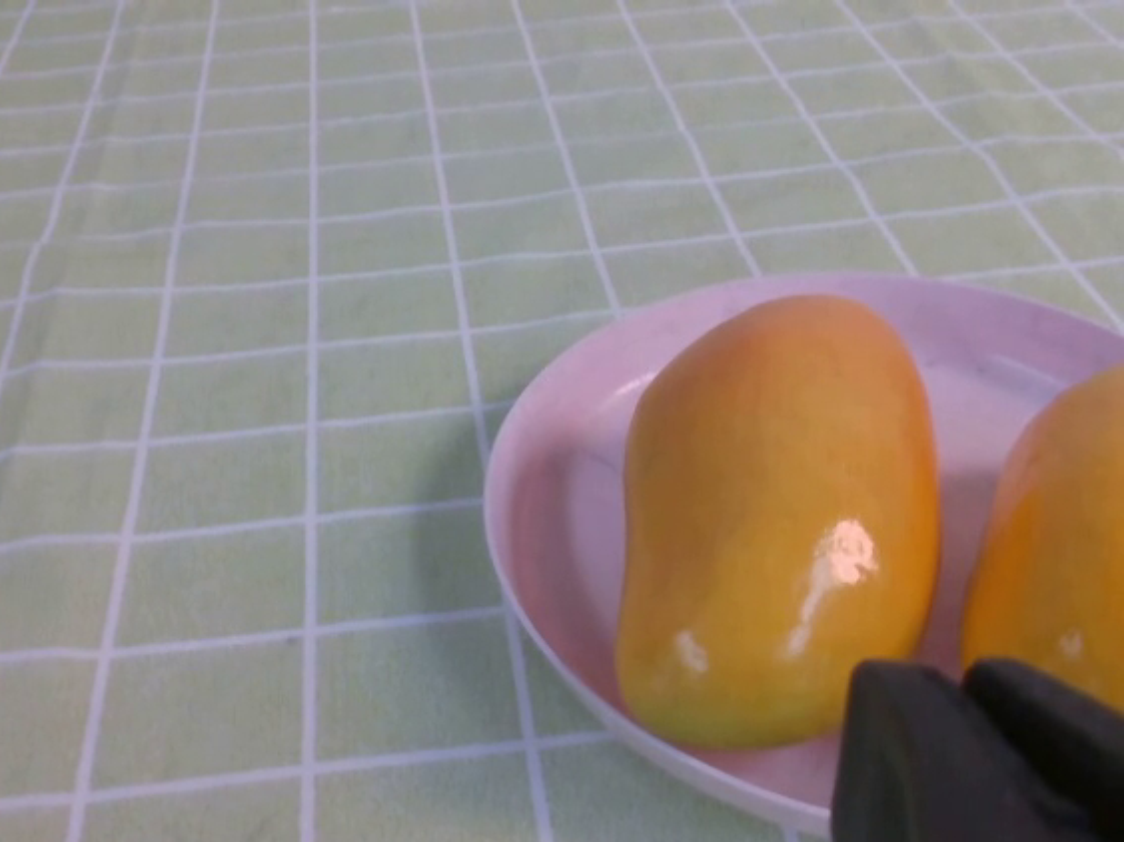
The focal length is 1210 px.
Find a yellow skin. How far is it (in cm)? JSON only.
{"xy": [779, 483], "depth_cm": 23.4}
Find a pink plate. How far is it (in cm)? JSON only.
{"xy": [997, 354], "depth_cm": 34.1}
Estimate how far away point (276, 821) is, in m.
0.253
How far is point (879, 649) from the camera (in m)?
0.226
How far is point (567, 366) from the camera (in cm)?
32.8
